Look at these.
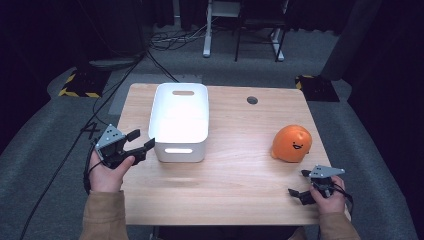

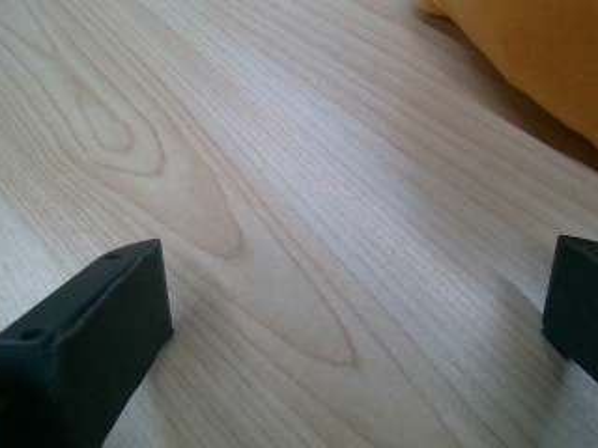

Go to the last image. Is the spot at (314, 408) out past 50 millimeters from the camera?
yes
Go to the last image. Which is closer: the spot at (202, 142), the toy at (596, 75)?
the toy at (596, 75)
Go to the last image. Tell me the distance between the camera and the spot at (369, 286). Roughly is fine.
roughly 103 millimeters
